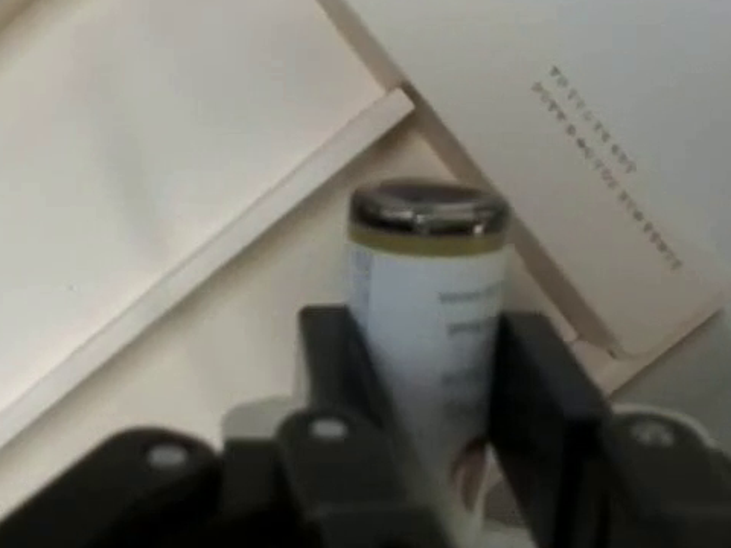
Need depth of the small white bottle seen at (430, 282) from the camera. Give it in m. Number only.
0.160
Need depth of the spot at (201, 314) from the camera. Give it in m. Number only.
0.307
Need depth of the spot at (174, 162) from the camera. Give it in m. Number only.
0.298
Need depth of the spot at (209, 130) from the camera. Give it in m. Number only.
0.298
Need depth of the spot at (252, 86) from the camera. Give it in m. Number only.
0.298
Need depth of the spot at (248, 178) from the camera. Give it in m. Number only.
0.302
